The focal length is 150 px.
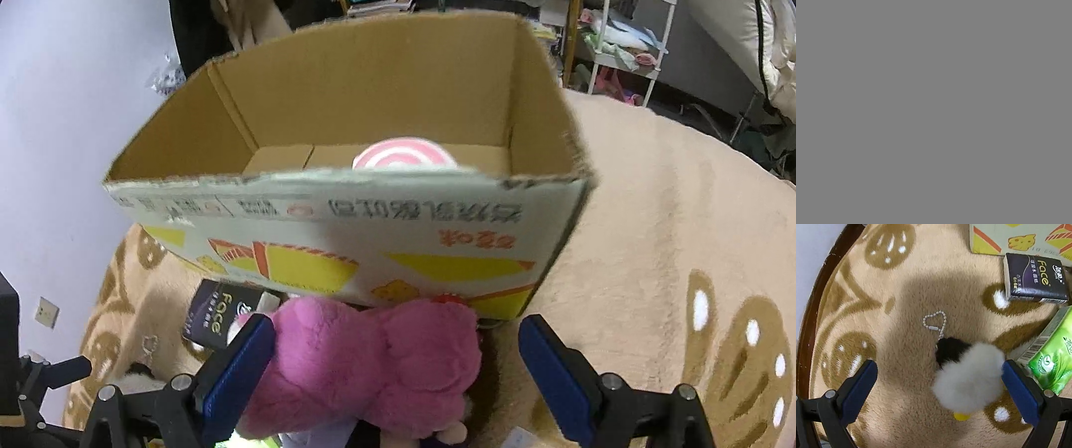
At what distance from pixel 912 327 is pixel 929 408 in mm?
83

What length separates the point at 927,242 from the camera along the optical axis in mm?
168

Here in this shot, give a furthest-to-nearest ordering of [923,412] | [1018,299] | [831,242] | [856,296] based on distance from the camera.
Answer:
[831,242]
[856,296]
[923,412]
[1018,299]

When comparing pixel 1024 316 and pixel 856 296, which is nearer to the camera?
pixel 1024 316

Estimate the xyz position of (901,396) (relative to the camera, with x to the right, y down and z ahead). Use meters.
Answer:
(-0.034, 0.064, 0.148)

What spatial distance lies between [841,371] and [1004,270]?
0.23 m

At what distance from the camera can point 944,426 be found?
0.446 feet

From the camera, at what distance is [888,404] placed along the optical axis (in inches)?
5.91

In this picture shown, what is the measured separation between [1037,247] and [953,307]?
109mm

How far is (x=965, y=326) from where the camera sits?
142 millimetres

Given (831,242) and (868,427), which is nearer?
(868,427)

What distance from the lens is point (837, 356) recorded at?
0.595ft

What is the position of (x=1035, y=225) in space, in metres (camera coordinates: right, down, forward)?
(0.087, -0.091, 0.083)

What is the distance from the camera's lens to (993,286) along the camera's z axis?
5.44 inches

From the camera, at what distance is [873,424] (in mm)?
152

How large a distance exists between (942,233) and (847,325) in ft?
0.58

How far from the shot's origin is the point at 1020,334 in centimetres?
13.0

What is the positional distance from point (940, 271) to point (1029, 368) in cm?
12.9

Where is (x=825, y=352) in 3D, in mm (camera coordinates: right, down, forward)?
(-167, 31, 191)

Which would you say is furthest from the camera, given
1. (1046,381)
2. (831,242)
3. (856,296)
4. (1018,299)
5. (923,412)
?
(831,242)

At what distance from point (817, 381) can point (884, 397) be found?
0.14m

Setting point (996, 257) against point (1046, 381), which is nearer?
point (1046, 381)

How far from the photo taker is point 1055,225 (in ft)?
0.24
